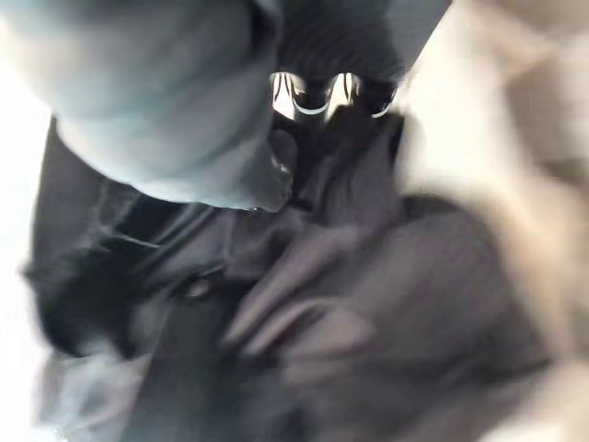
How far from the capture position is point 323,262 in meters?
0.115

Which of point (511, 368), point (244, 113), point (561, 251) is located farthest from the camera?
point (561, 251)

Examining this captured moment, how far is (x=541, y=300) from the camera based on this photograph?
15.2 centimetres

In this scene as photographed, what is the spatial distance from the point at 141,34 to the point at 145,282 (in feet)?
0.345

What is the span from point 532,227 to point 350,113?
0.124 m

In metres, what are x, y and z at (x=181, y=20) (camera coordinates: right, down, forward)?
(-0.015, -0.030, 0.039)

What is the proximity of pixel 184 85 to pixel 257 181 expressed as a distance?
0.034 meters

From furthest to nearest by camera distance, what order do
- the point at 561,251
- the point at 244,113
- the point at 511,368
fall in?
1. the point at 561,251
2. the point at 511,368
3. the point at 244,113

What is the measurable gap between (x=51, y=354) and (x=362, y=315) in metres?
0.164

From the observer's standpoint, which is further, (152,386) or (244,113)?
(152,386)

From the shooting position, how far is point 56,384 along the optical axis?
5.84 inches

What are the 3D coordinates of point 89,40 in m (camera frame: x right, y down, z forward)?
(-0.026, -0.025, 0.036)

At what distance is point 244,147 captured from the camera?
6.4cm

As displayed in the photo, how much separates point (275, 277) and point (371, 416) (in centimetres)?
8.1

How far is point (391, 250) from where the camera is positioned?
11.4cm

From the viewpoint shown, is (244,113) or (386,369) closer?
(244,113)

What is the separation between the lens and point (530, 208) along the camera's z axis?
0.163m

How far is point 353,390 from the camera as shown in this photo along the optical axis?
124 mm

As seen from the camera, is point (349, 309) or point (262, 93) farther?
point (349, 309)

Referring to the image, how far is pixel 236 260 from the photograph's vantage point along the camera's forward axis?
0.118 m

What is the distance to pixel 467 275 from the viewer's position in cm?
11.3

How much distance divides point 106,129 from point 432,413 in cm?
15.4

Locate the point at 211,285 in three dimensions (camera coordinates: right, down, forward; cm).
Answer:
(-3.3, 2.3, 11.9)
